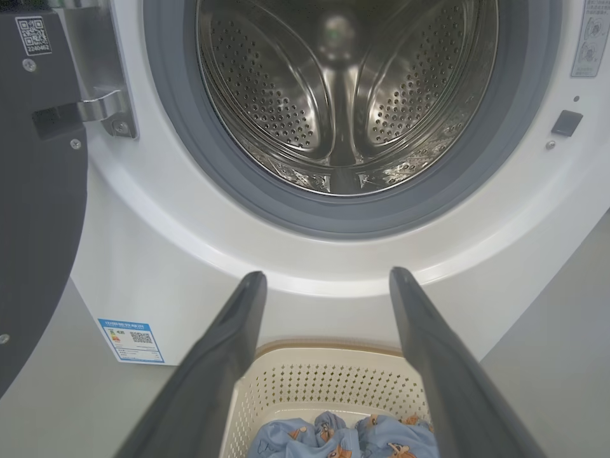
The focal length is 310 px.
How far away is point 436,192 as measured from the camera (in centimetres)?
30.9

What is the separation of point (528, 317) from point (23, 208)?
2.717ft

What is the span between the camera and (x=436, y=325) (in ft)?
0.267

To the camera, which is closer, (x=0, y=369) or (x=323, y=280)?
(x=0, y=369)

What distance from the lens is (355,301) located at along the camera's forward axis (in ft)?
1.267

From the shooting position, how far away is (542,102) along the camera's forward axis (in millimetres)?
248

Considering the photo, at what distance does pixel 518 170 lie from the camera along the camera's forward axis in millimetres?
286

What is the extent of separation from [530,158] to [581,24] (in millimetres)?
113

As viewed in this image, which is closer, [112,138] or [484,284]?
[112,138]

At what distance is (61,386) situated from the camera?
18.42 inches

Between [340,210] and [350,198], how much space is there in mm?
22

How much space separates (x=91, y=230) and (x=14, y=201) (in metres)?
0.134

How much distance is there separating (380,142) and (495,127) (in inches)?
11.89

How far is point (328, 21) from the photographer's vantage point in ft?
1.502

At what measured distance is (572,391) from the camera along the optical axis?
0.521 m

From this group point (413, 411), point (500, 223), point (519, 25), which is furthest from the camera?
point (413, 411)

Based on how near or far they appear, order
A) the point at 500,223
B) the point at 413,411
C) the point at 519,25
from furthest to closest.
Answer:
the point at 413,411 → the point at 500,223 → the point at 519,25

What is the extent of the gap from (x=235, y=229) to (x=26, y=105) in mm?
189

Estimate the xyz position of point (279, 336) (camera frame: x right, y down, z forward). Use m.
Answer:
(-0.032, 0.144, 0.429)

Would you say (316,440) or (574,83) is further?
(316,440)

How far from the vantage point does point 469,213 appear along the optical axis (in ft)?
1.045

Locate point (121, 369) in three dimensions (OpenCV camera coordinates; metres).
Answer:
(-0.274, 0.210, 0.496)

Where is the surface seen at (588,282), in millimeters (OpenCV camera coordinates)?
(761, 147, 765)
